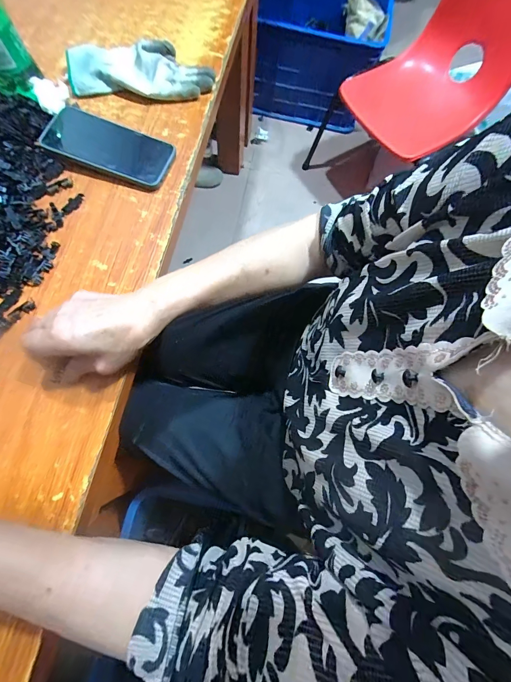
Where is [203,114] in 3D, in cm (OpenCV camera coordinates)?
(-7.9, -34.2, 45.5)

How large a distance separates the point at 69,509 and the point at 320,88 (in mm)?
1573

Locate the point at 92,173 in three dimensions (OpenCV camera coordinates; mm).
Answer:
(-223, -230, 411)

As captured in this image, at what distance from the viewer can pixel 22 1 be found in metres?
0.514

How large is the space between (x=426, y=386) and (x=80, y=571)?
28.3 centimetres

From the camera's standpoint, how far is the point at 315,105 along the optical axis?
1287 millimetres

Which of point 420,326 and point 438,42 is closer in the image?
point 420,326

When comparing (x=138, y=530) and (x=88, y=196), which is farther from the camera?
(x=138, y=530)

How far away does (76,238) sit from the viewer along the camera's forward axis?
1.263ft

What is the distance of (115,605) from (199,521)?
510 millimetres

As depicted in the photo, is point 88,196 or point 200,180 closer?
point 88,196

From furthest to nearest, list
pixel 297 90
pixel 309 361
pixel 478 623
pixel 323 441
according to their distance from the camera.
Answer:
pixel 297 90 > pixel 309 361 > pixel 323 441 > pixel 478 623

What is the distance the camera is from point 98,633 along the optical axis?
8.67 inches

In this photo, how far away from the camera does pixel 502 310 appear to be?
0.475ft

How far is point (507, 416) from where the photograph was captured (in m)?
0.153

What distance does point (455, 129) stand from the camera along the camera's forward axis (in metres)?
1.277

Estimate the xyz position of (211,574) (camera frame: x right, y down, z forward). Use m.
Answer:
(-0.036, 0.189, 0.253)

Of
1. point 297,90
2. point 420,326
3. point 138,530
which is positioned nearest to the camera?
point 420,326

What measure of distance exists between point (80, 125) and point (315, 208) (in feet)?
3.158

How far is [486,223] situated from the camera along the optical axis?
192 millimetres

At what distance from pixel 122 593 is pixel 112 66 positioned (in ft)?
2.133

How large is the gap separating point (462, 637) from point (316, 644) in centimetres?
7.9

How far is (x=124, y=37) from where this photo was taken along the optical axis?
0.493 metres
